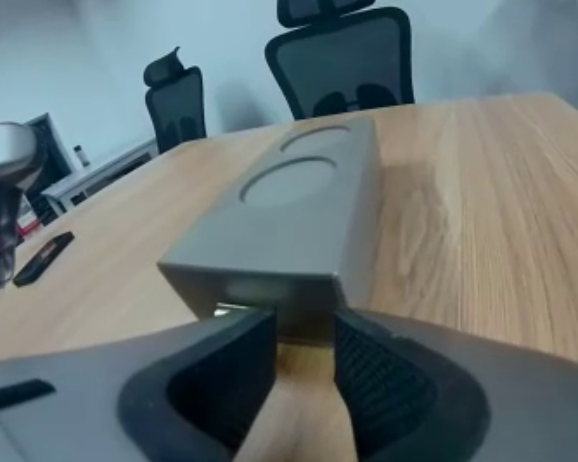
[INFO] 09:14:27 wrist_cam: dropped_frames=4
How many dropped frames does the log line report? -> 4 frames
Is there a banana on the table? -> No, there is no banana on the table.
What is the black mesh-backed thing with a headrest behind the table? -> An office chair.
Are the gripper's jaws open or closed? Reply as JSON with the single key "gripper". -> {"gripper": "open"}
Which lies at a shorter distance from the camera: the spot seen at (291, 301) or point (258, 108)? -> The spot seen at (291, 301)
